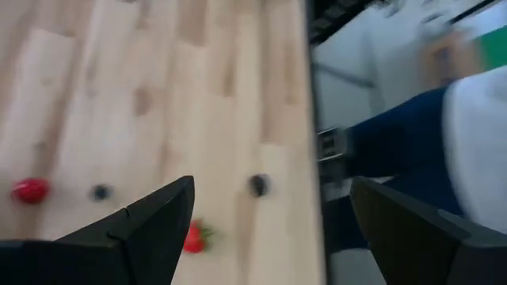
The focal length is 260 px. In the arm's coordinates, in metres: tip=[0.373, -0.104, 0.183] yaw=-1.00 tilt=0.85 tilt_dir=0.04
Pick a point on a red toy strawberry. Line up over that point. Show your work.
Red toy strawberry: at (30, 190)
Where the gripper would land: (173, 219)
Offset right in the image ≈ -0.119 m
Offset up in the image ≈ 0.016 m
Image right, in the arm's axes = (cos(yaw), sin(yaw)) = (cos(-1.00), sin(-1.00)) = (0.540, -0.841)
Image up, in the arm's axes = (-sin(yaw), cos(yaw)) = (0.841, 0.540)
Move = offset right * image right + offset up * image up = -0.119 * (0.540, -0.841) + 0.016 * (0.841, 0.540) = (-0.051, 0.109) m
New position = tip + move = (0.373, -0.104) + (-0.051, 0.109) = (0.322, 0.005) m
Length of the move = sqrt((-0.051)^2 + 0.109^2) = 0.120 m
Lined up already (within 0.02 m)? 0.120 >= 0.02, so no
